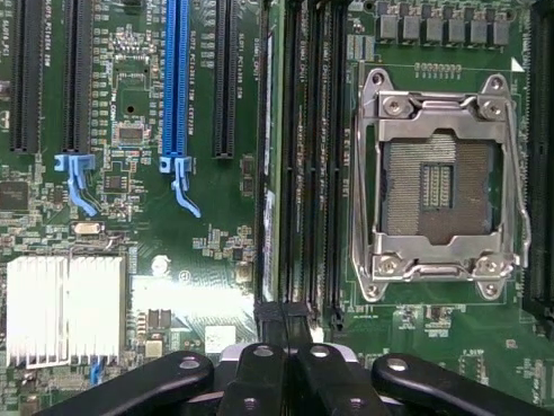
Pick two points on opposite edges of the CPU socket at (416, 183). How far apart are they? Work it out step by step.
Physical size ≈ 7.8 cm
Endpoints: (351, 183), (520, 183)
Size in pixels = 520 - 351 = 169 px
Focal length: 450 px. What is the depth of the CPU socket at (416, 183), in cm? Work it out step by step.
Distance = focal length × physical size / size in pixels = 450 × 7.8 / 169 = 20.8 cm
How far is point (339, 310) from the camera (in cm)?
19.3
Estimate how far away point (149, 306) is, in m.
0.19
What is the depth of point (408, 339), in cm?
20.0
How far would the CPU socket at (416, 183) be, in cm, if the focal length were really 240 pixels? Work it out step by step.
Distance = focal length × physical size / size in pixels = 240 × 7.8 / 169 = 11.1 cm
